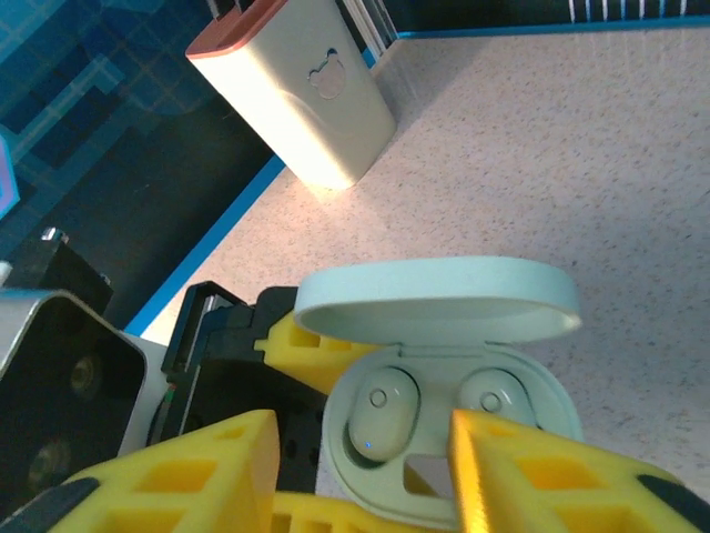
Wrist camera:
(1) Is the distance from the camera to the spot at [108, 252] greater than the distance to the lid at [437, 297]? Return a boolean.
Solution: True
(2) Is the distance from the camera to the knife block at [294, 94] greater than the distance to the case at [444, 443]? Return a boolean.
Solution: True
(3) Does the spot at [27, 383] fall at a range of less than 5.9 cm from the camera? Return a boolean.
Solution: False
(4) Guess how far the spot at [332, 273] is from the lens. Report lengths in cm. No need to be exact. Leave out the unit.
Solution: 9
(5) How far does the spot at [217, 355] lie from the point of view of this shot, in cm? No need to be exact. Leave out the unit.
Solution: 13
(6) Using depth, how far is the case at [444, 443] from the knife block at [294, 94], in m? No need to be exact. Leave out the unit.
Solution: 0.40
